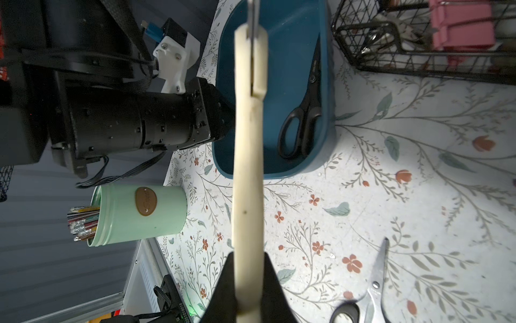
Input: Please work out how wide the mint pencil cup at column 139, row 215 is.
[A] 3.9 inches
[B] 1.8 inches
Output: [A] 3.9 inches
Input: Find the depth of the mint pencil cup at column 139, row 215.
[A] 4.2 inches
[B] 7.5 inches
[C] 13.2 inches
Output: [C] 13.2 inches
